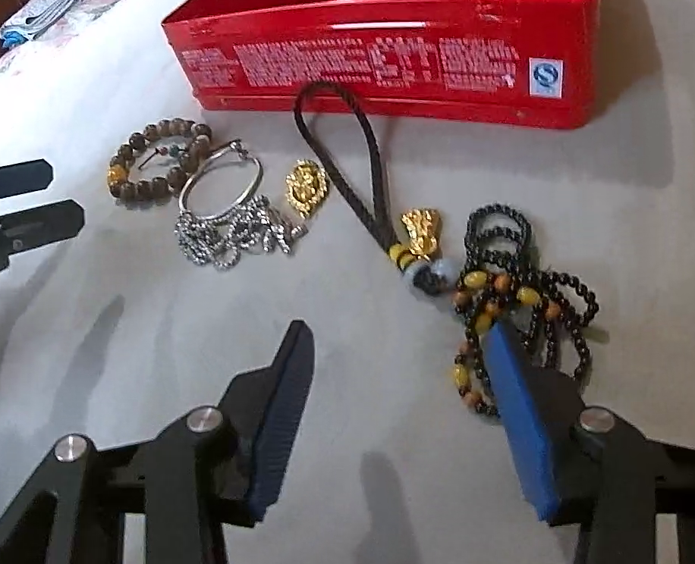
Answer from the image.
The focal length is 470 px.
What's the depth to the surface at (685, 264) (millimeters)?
around 143 mm

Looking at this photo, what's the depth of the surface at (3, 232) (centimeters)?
around 16.1 cm

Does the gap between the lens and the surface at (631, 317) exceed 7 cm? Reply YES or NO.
YES

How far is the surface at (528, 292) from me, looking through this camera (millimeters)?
around 146 mm

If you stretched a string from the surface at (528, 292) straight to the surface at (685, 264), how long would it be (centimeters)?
around 6.8 cm

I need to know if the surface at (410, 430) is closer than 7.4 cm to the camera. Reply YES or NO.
NO

